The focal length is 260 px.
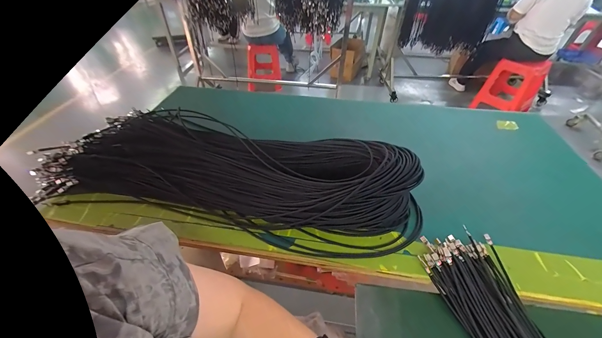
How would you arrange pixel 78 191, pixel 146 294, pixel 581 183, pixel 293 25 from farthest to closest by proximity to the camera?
pixel 293 25, pixel 581 183, pixel 78 191, pixel 146 294

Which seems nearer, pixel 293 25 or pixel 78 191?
pixel 78 191

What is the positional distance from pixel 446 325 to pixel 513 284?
14.4 centimetres

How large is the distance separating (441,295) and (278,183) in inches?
13.40

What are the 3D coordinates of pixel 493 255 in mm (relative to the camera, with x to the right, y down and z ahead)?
(337, 152, 449)

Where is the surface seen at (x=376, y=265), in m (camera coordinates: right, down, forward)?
(0.131, 0.168, 0.442)

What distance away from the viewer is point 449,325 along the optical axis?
38.4 centimetres

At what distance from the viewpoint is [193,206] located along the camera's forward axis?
1.743 feet

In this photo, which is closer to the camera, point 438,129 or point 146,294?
point 146,294

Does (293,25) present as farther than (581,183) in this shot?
Yes

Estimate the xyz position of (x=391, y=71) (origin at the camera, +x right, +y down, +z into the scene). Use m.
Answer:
(0.898, -0.972, 2.532)

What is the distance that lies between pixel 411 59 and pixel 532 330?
8.301 ft

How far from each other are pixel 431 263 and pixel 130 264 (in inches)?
17.11

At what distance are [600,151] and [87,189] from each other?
2.89 metres

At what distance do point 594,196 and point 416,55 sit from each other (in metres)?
2.08

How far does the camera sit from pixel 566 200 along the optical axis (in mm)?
708

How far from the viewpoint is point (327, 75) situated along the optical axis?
2.58 meters

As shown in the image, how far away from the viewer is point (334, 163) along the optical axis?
544mm

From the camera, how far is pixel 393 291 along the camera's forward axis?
0.42 m

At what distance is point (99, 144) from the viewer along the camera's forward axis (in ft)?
1.92

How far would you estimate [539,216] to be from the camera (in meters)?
0.74

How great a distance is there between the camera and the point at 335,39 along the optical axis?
98.78 inches

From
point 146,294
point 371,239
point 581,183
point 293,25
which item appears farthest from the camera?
point 293,25
